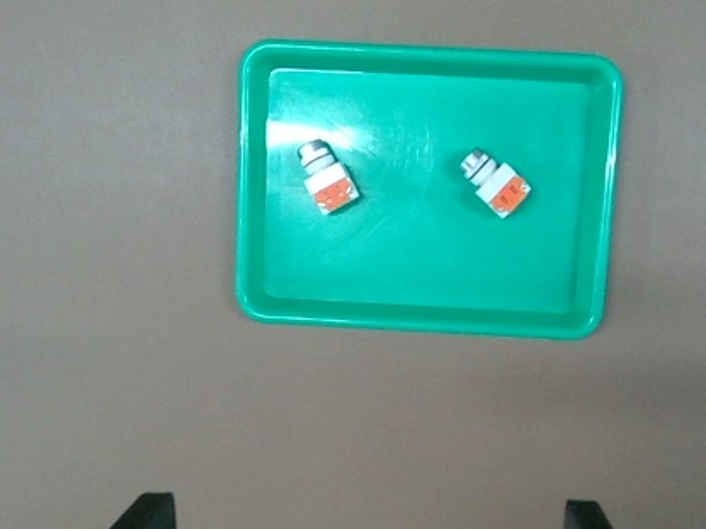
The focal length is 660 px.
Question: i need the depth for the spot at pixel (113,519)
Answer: 26.9 inches

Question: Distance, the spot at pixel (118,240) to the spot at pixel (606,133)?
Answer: 18.3 inches

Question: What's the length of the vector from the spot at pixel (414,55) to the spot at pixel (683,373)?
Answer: 15.4 inches

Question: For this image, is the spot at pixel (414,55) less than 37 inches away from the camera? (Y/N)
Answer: Y

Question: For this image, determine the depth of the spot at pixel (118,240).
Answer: 25.6 inches

